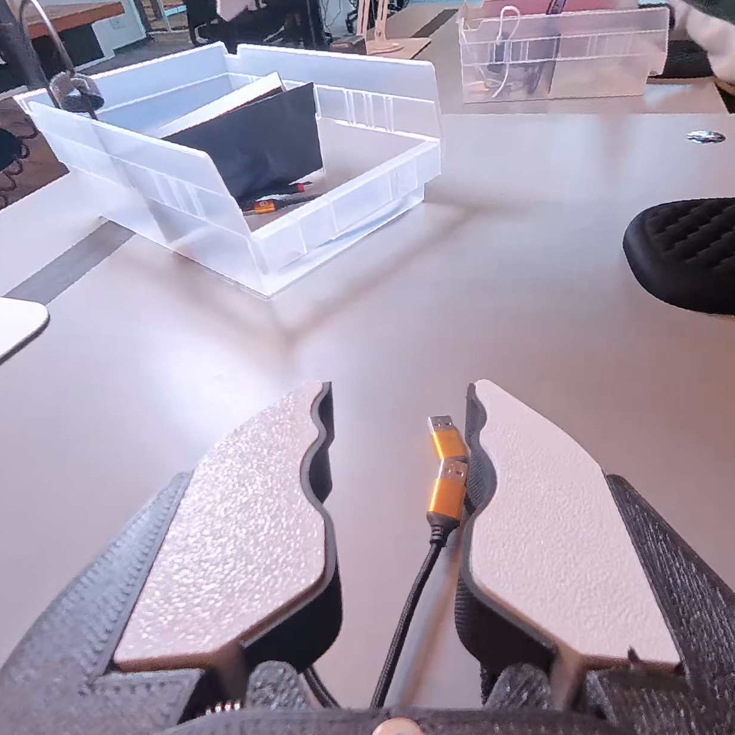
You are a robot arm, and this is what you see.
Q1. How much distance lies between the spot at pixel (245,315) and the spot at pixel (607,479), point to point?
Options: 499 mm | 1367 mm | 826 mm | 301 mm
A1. 301 mm

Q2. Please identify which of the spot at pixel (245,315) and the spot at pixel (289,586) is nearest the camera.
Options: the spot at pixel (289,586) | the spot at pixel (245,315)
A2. the spot at pixel (289,586)

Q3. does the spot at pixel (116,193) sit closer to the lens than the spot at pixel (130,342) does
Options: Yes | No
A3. No

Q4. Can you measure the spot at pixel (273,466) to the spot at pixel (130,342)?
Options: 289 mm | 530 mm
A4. 289 mm

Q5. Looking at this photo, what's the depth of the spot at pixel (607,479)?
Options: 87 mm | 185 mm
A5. 87 mm

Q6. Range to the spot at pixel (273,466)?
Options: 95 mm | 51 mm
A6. 95 mm

